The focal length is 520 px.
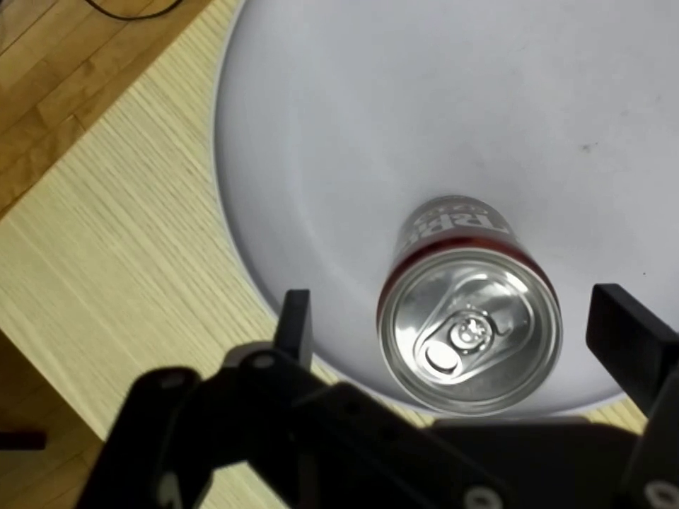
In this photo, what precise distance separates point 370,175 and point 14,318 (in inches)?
8.76

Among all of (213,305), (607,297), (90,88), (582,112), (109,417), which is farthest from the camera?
(90,88)

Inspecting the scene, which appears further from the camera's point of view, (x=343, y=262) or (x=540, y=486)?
(x=343, y=262)

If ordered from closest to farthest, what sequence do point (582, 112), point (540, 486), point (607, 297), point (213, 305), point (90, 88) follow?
point (540, 486)
point (607, 297)
point (582, 112)
point (213, 305)
point (90, 88)

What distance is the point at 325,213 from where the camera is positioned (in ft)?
0.848

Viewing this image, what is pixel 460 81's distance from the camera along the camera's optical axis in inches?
9.35

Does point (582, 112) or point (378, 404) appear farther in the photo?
point (582, 112)

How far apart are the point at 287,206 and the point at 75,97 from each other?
97.2 centimetres

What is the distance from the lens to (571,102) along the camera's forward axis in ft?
0.761

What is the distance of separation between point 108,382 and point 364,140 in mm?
201

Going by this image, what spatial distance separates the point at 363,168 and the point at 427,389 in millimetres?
124

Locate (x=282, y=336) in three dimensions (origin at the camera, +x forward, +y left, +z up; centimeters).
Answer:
(13.0, 1.4, -2.1)

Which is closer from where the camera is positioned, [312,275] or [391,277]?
[391,277]

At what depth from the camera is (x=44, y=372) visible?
30.8 cm

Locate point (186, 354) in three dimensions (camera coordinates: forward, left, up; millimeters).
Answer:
(291, 85, -56)

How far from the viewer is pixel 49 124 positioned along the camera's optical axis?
1.061 m

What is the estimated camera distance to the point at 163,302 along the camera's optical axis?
287 millimetres

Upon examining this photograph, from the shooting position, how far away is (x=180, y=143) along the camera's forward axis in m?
0.268

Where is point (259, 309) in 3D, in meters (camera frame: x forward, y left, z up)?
(0.279, 0.043, -0.029)

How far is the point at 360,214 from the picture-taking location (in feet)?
0.841

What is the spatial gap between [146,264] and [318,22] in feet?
0.508

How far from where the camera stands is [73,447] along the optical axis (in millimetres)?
1217

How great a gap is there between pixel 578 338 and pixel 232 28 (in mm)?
221
